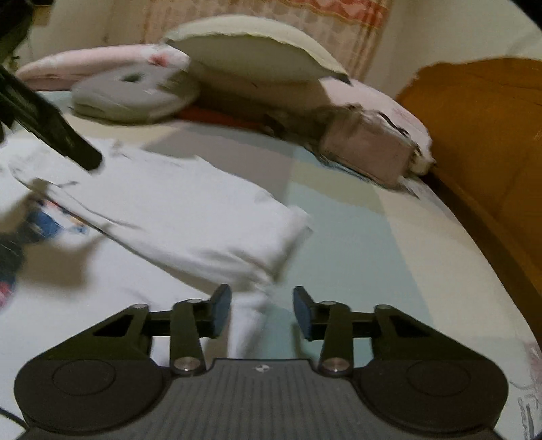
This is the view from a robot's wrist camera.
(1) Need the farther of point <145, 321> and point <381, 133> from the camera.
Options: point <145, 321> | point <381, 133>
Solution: point <381, 133>
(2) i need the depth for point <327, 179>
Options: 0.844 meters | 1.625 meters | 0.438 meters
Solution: 0.438 meters
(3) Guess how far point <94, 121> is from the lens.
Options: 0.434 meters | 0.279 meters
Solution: 0.434 meters
